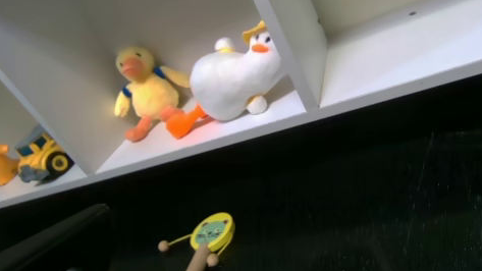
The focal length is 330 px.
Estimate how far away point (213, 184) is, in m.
0.448
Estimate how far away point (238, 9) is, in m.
0.453
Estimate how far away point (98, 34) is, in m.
0.505
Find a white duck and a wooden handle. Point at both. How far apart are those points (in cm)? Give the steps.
White duck: at (233, 76), depth ≈ 34.7 cm
Wooden handle: at (196, 269), depth ≈ 31.8 cm
Offset across the image ≈ 19.0 cm
Depth offset = 34.7 - 31.8 = 2.9 cm
Distance = √(offset across the image² + depth offset²) = √(19.0² + 2.9²) = 19.2 cm
